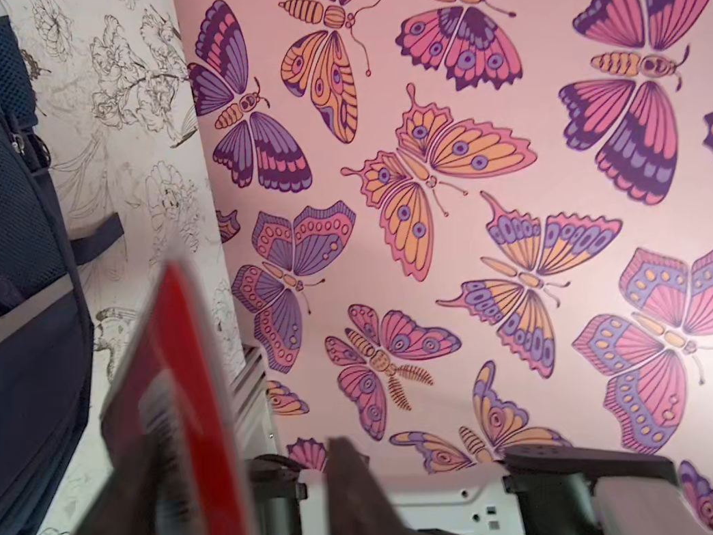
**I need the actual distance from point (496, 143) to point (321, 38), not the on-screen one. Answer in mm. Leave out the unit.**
289

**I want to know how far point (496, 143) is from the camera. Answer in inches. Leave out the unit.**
27

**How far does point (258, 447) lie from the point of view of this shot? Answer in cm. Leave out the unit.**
73

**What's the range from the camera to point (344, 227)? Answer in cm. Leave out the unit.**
74

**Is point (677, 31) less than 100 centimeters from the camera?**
yes

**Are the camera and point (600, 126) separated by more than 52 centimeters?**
yes

